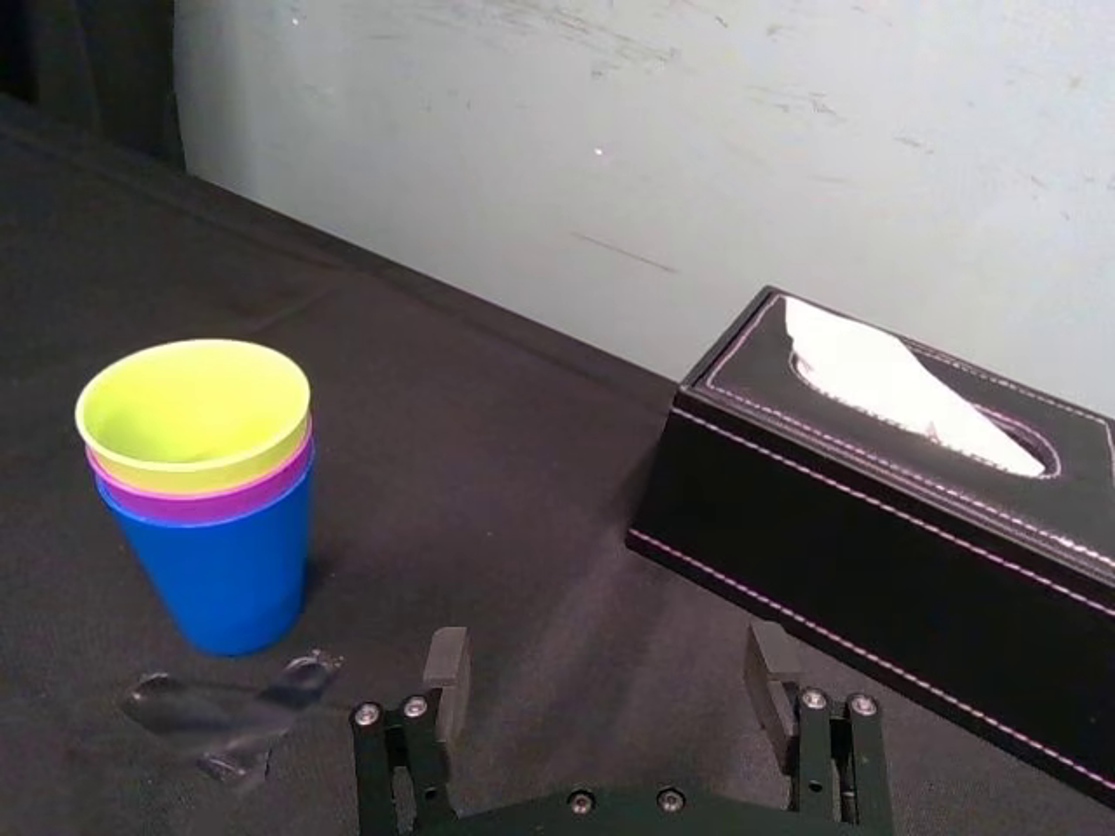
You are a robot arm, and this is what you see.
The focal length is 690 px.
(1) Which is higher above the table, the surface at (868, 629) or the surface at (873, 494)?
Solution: The surface at (873, 494) is higher.
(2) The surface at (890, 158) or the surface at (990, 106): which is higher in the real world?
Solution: It's the surface at (990, 106).
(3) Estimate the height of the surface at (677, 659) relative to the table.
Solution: It's 0.0 centimeters up.
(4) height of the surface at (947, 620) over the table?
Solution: It's 5.0 centimeters up.
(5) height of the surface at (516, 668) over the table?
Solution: Its height is 0.0 centimeters.
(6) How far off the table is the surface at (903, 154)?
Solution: It's 12.0 centimeters up.
